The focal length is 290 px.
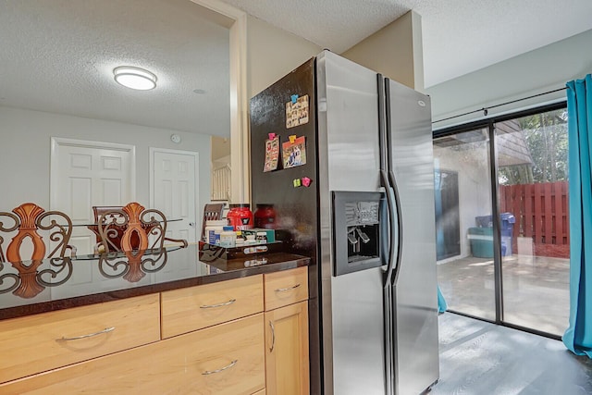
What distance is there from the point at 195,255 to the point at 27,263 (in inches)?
31.7

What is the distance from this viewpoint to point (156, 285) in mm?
1003

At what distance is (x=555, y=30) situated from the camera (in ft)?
7.71

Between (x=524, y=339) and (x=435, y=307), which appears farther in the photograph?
(x=524, y=339)

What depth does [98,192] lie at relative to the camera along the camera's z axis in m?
4.45

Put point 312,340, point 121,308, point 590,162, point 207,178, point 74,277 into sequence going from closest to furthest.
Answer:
point 121,308
point 74,277
point 312,340
point 590,162
point 207,178

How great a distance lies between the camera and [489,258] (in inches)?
122

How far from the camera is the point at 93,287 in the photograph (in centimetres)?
97

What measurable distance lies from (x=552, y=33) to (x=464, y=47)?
24.7 inches

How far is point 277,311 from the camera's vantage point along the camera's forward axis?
1.34 m

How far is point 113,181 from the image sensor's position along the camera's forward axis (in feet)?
15.0

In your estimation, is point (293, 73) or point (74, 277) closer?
point (74, 277)

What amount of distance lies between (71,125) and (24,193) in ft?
3.70

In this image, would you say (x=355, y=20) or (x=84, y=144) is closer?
(x=355, y=20)

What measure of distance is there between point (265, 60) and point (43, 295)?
1.94 metres

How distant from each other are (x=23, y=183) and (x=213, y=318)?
14.4ft

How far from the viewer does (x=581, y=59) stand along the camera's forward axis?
7.79ft

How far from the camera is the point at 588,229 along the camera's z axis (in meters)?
2.25

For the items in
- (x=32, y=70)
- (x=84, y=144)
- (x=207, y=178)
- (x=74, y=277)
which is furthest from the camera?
(x=207, y=178)

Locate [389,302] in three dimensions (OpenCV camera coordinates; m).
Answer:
(0.51, 0.57, 1.60)

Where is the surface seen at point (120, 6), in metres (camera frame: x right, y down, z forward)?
(-1.21, -1.32, 2.02)

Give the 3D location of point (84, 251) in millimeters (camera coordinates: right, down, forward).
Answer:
(-3139, 797, 4348)

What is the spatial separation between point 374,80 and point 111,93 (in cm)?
336
